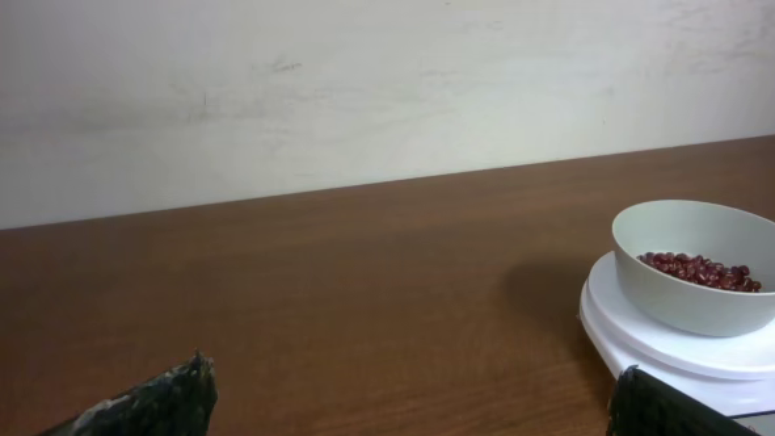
How far to the side of the end effector does the scale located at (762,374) lie, in m? 0.209m to the right.
Fingertips to the bowl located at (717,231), what's the distance, in m? Approximately 0.330m.
What is the remaining forward travel for the fingers to reach the scale, in m? Approximately 0.123m.
